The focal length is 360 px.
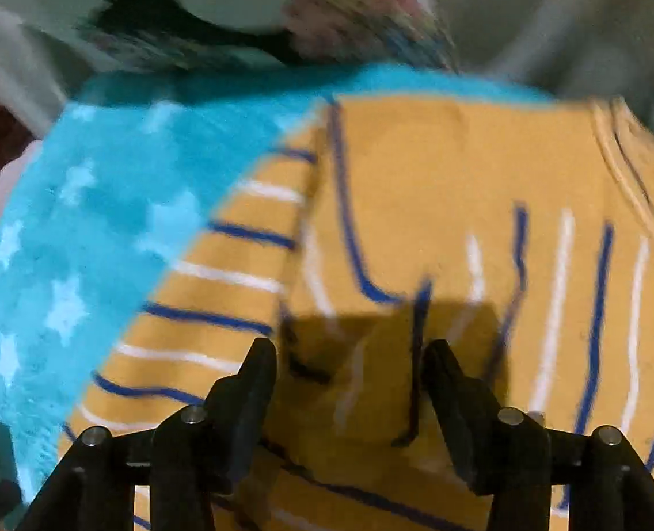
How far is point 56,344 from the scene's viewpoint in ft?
0.49

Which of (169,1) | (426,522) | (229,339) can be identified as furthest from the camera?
(169,1)

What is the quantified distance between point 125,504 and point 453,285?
12.0 cm

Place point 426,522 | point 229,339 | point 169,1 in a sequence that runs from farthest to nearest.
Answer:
point 169,1
point 229,339
point 426,522

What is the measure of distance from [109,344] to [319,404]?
104 mm

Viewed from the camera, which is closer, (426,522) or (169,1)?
(426,522)

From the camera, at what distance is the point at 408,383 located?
10.9cm

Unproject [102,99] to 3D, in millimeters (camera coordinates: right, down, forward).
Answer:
(-193, -137, 231)

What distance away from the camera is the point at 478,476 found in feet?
0.20

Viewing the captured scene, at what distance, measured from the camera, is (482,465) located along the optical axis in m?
0.06

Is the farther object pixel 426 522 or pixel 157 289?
pixel 157 289

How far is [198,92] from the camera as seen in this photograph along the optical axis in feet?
0.64

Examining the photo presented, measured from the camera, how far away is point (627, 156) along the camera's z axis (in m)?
0.12

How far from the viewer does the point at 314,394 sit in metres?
0.12

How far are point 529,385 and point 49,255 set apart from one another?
262 mm

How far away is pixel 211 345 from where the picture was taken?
128 mm

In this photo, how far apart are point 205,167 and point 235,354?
0.316 ft

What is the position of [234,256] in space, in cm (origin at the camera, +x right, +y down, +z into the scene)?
(-3.7, -0.3, 13.9)

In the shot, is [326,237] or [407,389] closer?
[407,389]

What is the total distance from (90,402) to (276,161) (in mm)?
138

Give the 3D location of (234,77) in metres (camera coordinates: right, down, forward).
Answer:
(-0.059, -0.115, 0.192)

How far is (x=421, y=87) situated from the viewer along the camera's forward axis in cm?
15.9

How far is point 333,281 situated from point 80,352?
134 millimetres
